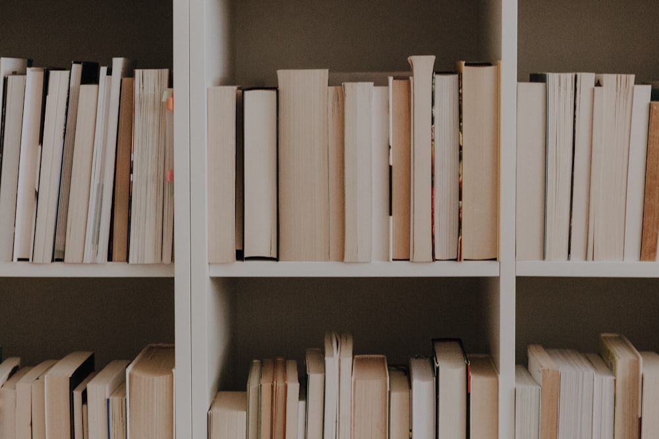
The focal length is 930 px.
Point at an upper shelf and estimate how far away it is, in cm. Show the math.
Location: (355, 268)
Opposite edges: (209, 270), (497, 268)
Size in pixels = sqrt((497 - 209)^2 + (270 - 268)^2) = 288 px
True size: about 33.3 cm
Distance = focal length * true size / size in pixels = 930 * 33.3 / 288 = 107.5 cm
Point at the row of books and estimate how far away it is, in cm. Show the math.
Location: (357, 166)
Opposite edges: (209, 178), (497, 156)
Size in pixels = sqrt((497 - 209)^2 + (178 - 156)^2) = 289 px
True size: about 33.3 cm
Distance = focal length * true size / size in pixels = 930 * 33.3 / 289 = 107.2 cm
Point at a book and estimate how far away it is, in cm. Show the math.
Location: (421, 158)
Opposite edges: (421, 55), (421, 260)
Size in pixels = 260 - 55 = 205 px
True size: about 23.4 cm
Distance = focal length * true size / size in pixels = 930 * 23.4 / 205 = 106.2 cm
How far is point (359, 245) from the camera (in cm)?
107.2
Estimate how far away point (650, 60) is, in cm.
127.5
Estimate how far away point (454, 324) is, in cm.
131.3
